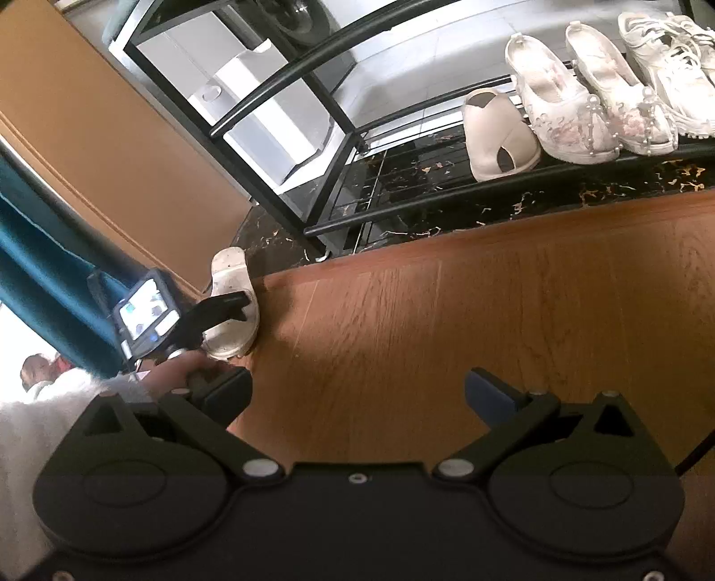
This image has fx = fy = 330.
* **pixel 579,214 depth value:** 29.9 cm
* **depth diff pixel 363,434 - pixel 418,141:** -26.4 cm
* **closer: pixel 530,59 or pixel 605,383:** pixel 605,383
